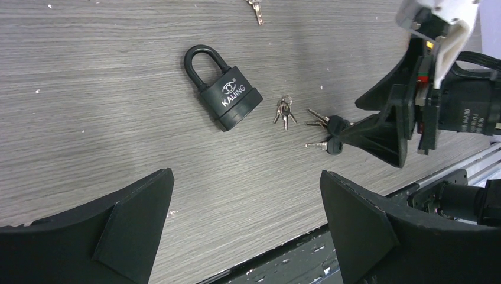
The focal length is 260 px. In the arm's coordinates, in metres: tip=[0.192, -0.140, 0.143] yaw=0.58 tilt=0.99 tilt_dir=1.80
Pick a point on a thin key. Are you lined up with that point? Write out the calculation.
Thin key: at (260, 19)
Spot straight below the gripper: (186, 163)
Error right in the image: about 0.085 m
Error up in the image: about 0.172 m
Image right, in the arm's axes = (cos(yaw), sin(yaw)) = (cos(0.58), sin(0.58)) = (0.836, 0.548)
Image up, in the arm's axes = (-sin(yaw), cos(yaw)) = (-0.548, 0.836)
Move = error right * image right + error up * image up = 0.085 * (0.836, 0.548) + 0.172 * (-0.548, 0.836) = (-0.023, 0.190) m
Goal = tip + move = (0.192, -0.140) + (-0.023, 0.190) = (0.169, 0.050) m
Distance to move = sqrt((-0.023)^2 + 0.190^2) = 0.191 m
Lined up (within 0.02 m)? 0.191 >= 0.02, so no
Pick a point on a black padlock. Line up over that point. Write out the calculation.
Black padlock: at (230, 97)
Spot straight below the gripper: (186, 163)
Error right in the image: about 0.038 m
Error up in the image: about 0.067 m
Image right, in the arm's axes = (cos(yaw), sin(yaw)) = (cos(0.58), sin(0.58)) = (0.836, 0.548)
Image up, in the arm's axes = (-sin(yaw), cos(yaw)) = (-0.548, 0.836)
Move = error right * image right + error up * image up = 0.038 * (0.836, 0.548) + 0.067 * (-0.548, 0.836) = (-0.005, 0.077) m
Goal = tip + move = (0.192, -0.140) + (-0.005, 0.077) = (0.187, -0.063) m
Distance to move = sqrt((-0.005)^2 + 0.077^2) = 0.077 m
Lined up already (within 0.02 m)? 0.077 >= 0.02, so no
